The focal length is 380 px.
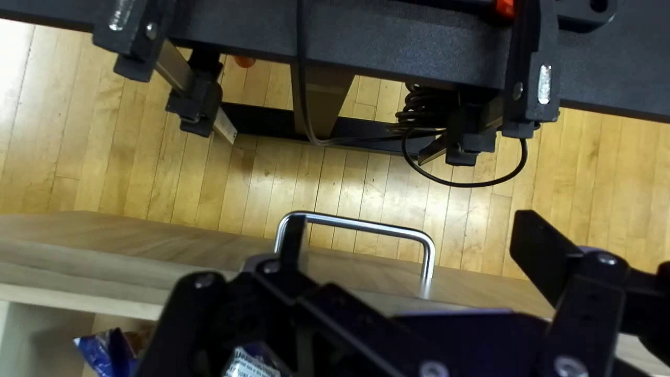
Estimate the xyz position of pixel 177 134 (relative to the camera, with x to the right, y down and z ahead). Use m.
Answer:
(-0.404, -0.125, 0.959)

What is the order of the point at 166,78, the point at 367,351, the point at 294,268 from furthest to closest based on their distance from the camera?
the point at 166,78 → the point at 294,268 → the point at 367,351

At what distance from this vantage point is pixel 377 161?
1.009 metres

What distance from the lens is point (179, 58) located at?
0.739 ft

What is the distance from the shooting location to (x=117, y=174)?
3.082 ft

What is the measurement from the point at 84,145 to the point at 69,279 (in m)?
0.927

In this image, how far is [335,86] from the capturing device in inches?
20.42

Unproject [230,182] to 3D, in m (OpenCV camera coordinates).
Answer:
(-0.274, -0.004, 0.965)

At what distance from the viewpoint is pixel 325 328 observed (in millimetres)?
83

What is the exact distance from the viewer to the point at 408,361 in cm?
7.0

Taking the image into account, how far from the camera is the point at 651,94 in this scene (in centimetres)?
23.9

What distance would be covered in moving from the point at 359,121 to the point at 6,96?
85.7 cm

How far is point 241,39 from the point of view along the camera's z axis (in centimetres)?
21.5

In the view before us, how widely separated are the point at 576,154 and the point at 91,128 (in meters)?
1.279

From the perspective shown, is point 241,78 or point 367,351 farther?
point 241,78

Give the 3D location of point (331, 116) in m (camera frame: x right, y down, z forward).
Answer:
(-0.014, -0.123, 0.697)

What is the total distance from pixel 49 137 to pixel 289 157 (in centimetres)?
58.0

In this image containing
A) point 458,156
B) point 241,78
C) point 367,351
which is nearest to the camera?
point 367,351

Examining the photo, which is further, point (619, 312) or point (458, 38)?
point (458, 38)

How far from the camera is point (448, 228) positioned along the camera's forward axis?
1017 mm

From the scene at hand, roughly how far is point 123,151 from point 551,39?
98.9cm

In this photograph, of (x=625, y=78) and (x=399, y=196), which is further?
(x=399, y=196)

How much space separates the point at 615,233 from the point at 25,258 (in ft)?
4.205
